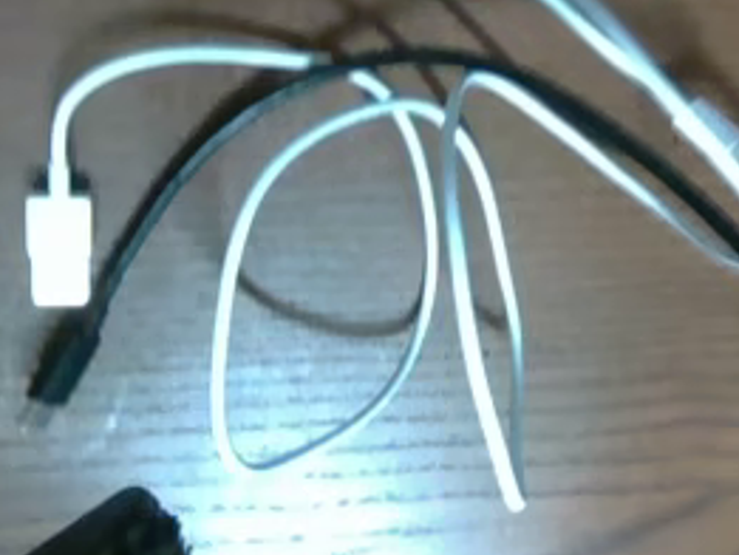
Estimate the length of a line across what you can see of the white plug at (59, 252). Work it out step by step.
True span ≈ 2.7 cm
Edges: (59, 196), (59, 307)
Apparent span = 307 − 196 = 111 px
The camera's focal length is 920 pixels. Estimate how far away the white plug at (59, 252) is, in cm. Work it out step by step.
Depth = focal length × true span / apparent span = 920 × 2.7 / 111 = 22.4 cm
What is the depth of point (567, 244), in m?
0.254
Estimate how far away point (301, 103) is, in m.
0.223
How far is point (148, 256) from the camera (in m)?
0.222
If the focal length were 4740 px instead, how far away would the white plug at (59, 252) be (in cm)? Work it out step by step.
Depth = focal length × true span / apparent span = 4740 × 2.7 / 111 = 115.3 cm
